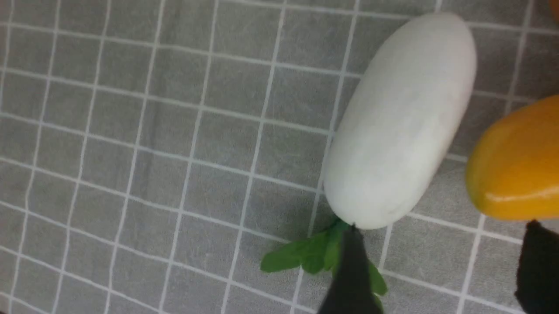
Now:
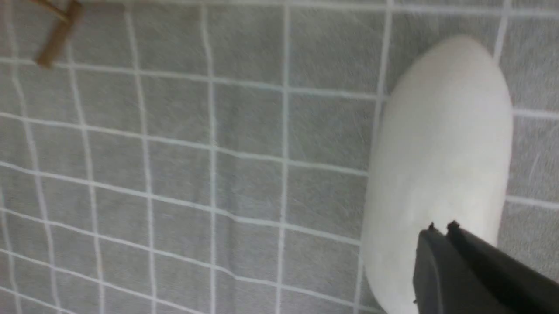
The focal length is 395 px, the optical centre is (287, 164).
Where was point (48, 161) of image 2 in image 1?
[20, 58]
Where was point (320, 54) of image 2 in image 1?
out of view
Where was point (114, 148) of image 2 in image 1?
[79, 44]
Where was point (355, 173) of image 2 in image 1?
[267, 63]
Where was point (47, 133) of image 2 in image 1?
[26, 33]
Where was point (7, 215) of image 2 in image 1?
out of view
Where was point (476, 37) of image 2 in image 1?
out of view
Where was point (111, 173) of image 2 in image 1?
[72, 67]
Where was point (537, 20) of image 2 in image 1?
out of view
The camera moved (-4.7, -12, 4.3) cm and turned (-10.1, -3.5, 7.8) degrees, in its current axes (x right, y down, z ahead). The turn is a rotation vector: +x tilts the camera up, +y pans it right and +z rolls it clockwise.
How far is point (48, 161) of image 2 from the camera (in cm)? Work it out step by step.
Same point in image 1: (20, 58)
Lens distortion: small
Corrected for the turn = (20, 58) rotated by (10.1, 3.5, -7.8) degrees = (24, 23)
Disparity in y = 23 - 161 = -138 px
Pixels from centre = 23 - 164 = -141 px
Depth = (focal length * move down - pixels from centre * move ahead) / disparity = (395 * (-12) - (-141) * 4.3) / (-138) = (-4740 - (-606.3)) / (-138) = -4133.7 / (-138) = 30.0 cm
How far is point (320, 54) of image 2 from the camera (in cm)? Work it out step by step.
Same point in image 1: out of view, so can't triangulate
Estimated depth: about 20.2 cm
